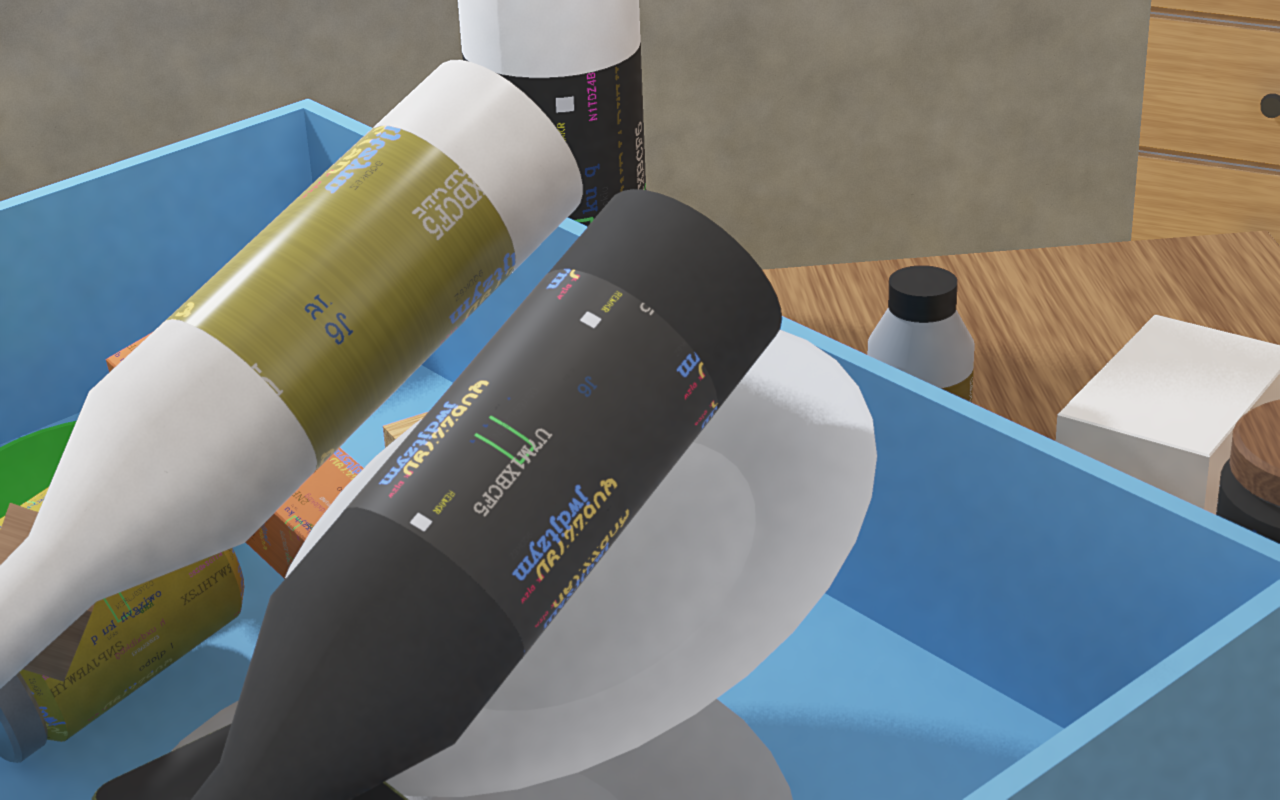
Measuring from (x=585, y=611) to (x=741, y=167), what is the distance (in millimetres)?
725

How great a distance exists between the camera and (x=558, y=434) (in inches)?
27.66

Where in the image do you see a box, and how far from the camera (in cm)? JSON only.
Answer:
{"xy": [1172, 406], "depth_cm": 96.0}

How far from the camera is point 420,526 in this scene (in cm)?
68.5

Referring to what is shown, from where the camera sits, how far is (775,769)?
0.79 meters

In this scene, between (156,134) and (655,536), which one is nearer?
(655,536)

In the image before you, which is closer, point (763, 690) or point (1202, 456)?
point (763, 690)

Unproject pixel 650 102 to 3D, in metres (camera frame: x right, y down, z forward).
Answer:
(0.007, -0.194, 1.426)

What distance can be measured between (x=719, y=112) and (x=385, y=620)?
2.676ft

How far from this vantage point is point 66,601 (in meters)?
0.74

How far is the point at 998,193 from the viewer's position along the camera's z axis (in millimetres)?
1484

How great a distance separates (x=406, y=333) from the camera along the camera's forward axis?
78.7cm

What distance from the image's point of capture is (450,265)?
0.79 metres

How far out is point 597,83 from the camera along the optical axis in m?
1.05

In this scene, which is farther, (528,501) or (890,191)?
(890,191)

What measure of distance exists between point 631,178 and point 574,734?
43.3 centimetres

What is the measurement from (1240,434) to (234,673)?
1.343 feet

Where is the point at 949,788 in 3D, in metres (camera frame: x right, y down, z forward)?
(0.115, 0.145, 0.815)
